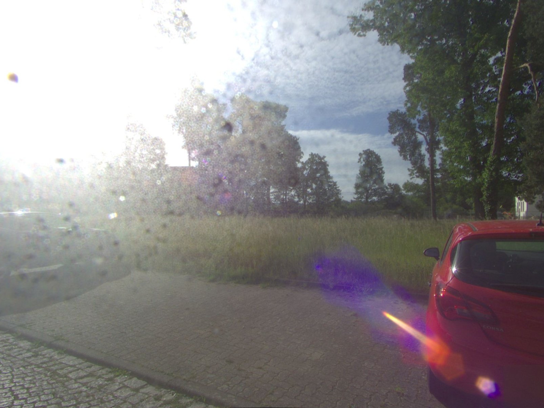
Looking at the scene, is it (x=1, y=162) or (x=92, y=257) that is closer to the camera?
(x=92, y=257)

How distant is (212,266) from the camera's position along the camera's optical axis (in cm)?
862

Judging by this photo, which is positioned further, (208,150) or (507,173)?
(208,150)

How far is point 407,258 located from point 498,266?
4.96 metres

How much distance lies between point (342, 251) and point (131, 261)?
6140 mm

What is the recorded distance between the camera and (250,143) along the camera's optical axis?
53383 millimetres

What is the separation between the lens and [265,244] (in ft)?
28.3

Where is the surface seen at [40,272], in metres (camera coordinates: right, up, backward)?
(-6.17, -1.74, -8.74)

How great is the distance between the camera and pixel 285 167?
53362 millimetres

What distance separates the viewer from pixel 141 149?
73.5m

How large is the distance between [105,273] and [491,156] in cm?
2262

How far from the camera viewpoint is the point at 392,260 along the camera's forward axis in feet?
25.4

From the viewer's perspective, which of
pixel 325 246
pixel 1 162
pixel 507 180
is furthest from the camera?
pixel 1 162

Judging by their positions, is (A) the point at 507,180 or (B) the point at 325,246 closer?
(B) the point at 325,246

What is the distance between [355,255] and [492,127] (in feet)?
78.3

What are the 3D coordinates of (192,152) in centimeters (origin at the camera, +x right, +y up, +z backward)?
(-1287, 796, -5363)

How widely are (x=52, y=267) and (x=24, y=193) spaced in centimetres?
8718

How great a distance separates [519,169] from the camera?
22.4 m

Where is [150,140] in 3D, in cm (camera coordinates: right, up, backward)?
(-2598, 1296, -7115)

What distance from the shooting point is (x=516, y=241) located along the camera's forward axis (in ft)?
8.53

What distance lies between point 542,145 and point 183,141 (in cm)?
4486

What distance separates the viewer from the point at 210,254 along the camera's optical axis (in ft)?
32.6

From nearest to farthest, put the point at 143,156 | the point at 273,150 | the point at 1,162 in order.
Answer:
1. the point at 1,162
2. the point at 273,150
3. the point at 143,156
